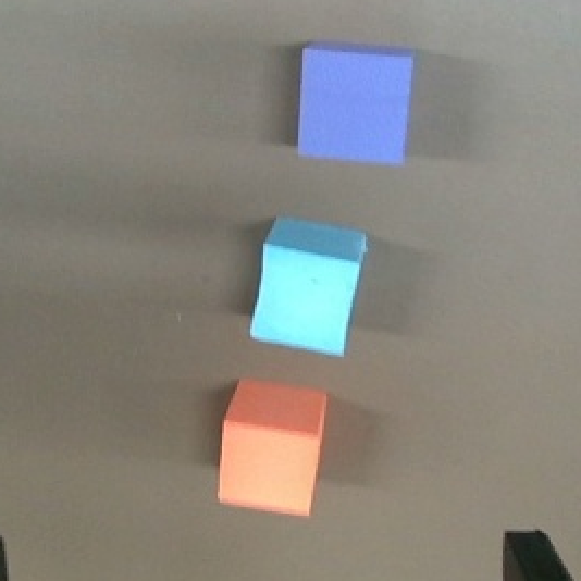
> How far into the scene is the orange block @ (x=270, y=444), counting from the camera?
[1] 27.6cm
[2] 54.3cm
2
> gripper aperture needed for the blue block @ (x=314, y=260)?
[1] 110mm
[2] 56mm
2
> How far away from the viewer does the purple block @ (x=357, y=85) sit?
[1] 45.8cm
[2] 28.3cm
1
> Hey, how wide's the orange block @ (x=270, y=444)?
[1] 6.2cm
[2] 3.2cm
1
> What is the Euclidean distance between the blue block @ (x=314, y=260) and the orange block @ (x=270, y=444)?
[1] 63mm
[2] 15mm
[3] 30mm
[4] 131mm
4
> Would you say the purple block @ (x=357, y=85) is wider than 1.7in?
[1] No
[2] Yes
2
